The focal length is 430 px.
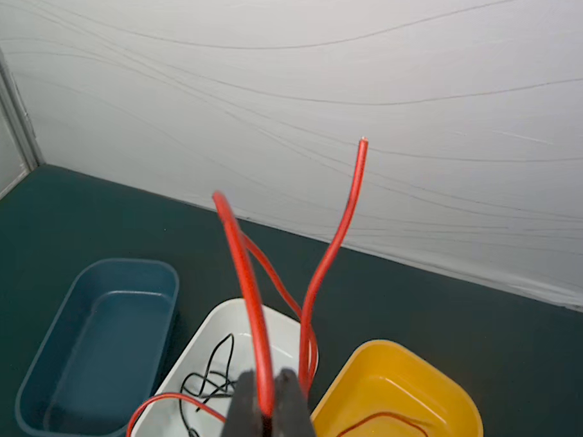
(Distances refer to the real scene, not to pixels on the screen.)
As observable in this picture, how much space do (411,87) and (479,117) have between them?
97 millimetres

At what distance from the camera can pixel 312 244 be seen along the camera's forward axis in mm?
817

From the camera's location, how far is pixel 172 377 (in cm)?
57.7

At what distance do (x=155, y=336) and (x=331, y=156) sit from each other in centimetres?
37.8

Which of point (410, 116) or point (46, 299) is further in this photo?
point (46, 299)

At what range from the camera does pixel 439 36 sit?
21.02 inches

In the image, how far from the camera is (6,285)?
73.4 cm

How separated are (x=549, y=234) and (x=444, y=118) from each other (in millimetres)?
244

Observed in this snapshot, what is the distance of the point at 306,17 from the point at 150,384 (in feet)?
1.641

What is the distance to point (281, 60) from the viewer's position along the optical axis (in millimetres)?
617

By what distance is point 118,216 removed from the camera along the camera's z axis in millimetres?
850

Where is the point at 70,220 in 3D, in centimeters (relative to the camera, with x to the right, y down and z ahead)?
(-43.7, 0.0, 83.9)

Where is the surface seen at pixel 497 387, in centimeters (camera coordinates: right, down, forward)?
(27.8, 20.9, 65.2)

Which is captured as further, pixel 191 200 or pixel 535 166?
pixel 191 200

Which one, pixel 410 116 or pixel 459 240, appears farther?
pixel 459 240

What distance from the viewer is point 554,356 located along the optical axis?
0.682 m

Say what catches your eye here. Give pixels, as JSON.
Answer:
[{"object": "red cable", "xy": [245, 271]}]

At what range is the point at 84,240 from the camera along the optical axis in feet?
2.637
